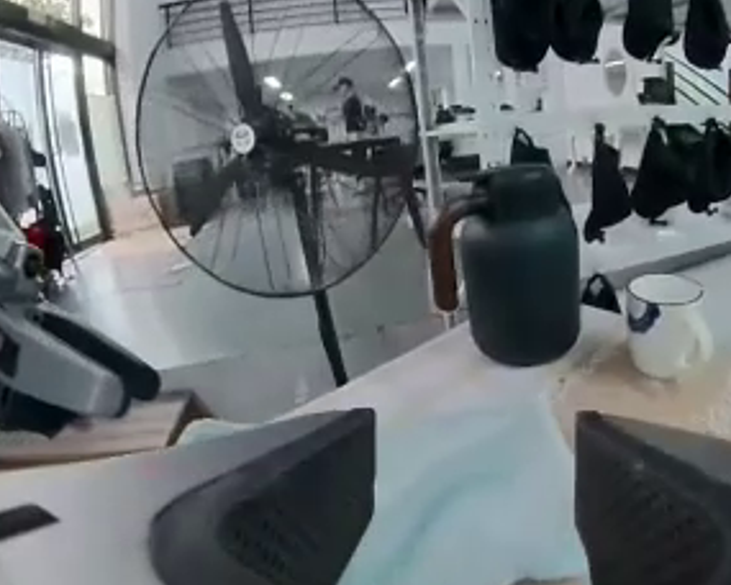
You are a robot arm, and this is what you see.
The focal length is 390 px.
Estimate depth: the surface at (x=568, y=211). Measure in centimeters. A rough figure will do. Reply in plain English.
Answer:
In camera coordinates, the surface at (x=568, y=211) has a depth of 37 cm.
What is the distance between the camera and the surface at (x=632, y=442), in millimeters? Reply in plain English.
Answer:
The range from the camera to the surface at (x=632, y=442) is 69 mm.
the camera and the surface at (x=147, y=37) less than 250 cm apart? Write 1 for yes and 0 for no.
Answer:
0
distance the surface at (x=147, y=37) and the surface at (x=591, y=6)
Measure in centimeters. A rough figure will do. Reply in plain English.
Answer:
The vector from the surface at (x=147, y=37) to the surface at (x=591, y=6) has a length of 627 cm.
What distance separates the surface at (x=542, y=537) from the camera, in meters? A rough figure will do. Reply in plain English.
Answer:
In camera coordinates, the surface at (x=542, y=537) has a depth of 0.22 m.
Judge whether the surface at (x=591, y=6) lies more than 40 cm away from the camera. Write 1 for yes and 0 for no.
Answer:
1
